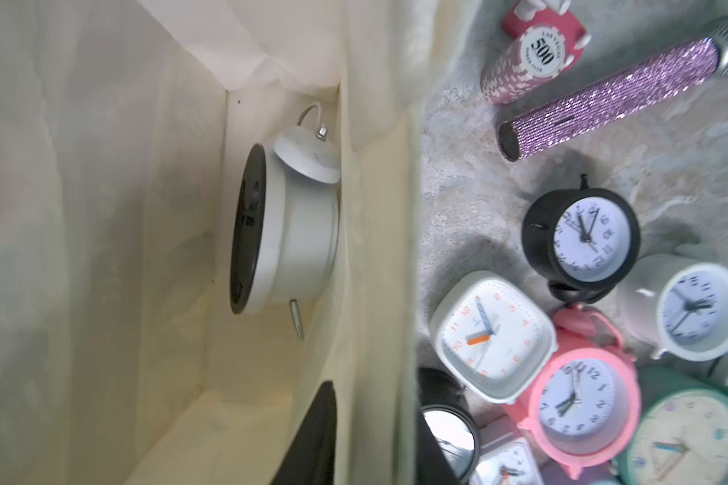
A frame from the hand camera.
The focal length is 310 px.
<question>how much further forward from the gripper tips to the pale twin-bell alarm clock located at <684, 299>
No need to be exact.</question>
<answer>16 cm</answer>
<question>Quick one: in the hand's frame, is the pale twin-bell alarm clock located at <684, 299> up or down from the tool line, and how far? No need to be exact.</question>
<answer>11 cm down</answer>
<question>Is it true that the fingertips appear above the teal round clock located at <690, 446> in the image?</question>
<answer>yes</answer>
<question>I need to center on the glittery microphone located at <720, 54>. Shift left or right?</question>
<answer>right</answer>
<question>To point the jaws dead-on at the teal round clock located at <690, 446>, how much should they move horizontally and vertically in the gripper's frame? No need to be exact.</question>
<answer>32 cm to the right / 23 cm down</answer>
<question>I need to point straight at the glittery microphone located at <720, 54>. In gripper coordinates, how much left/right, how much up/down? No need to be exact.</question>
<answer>31 cm to the right / 9 cm up</answer>
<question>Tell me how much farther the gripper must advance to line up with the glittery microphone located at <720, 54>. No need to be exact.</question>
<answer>23 cm</answer>
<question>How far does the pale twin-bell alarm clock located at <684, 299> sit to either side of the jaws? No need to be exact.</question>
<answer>30 cm to the right</answer>
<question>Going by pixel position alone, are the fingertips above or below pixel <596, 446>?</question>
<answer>above</answer>
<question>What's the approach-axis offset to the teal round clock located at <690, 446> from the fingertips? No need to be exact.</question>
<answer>11 cm</answer>
